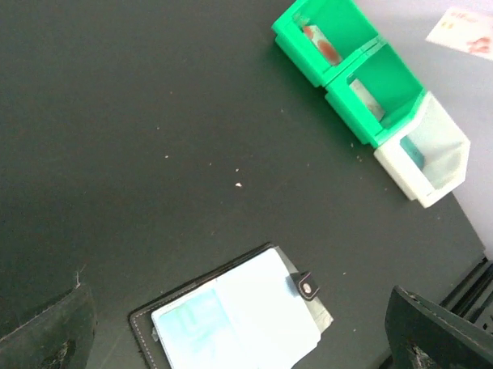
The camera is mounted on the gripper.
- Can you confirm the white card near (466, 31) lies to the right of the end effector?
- Yes
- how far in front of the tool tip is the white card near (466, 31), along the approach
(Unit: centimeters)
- 35 centimeters
